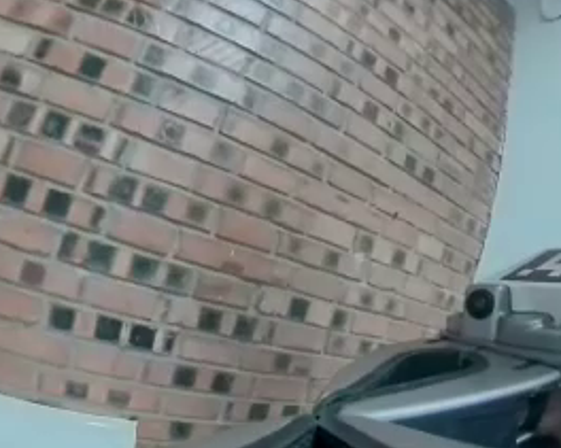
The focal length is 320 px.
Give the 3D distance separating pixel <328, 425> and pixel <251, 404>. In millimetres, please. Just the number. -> 616
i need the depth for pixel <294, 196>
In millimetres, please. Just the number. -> 652
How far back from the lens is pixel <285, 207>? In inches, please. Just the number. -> 25.3
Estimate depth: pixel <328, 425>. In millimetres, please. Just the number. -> 93
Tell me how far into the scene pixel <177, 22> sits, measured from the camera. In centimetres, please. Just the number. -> 55.7
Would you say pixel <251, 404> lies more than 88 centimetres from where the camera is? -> no
